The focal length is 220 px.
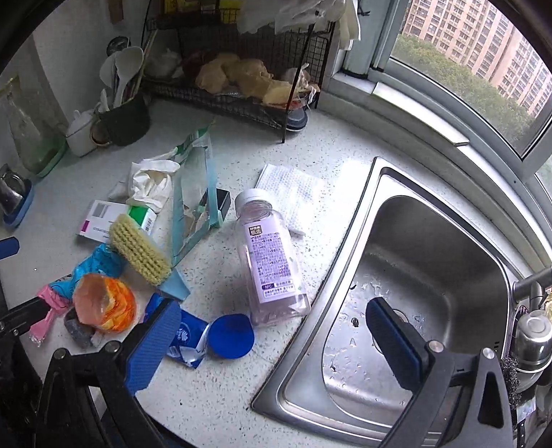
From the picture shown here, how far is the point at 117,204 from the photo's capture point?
228 mm

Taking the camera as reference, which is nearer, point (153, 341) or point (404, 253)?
point (153, 341)

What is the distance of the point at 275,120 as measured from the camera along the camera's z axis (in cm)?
31.7

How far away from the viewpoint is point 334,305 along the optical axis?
0.223 m

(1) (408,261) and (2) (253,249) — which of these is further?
(1) (408,261)

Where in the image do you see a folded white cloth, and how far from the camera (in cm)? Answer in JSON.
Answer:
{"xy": [290, 192], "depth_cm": 27.8}

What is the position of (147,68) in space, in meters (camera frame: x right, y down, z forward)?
(-0.273, -0.341, 0.323)

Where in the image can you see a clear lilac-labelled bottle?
(269,260)

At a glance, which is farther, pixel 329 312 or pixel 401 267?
pixel 401 267

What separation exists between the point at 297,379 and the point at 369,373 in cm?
26.5

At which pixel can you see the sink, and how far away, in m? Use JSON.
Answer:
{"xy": [416, 278], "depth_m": 0.437}

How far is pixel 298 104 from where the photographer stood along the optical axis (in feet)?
1.016

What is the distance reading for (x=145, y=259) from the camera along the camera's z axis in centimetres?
18.9

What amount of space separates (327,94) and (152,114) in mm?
359

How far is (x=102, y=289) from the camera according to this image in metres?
0.152

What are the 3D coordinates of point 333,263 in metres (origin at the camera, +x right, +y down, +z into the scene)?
(0.066, 0.045, 0.243)

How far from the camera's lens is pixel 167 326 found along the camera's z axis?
87 millimetres

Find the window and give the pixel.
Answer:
(470, 52)

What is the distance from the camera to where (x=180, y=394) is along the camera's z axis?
0.158 metres

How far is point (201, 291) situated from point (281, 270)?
0.104m

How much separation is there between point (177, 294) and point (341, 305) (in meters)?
0.177
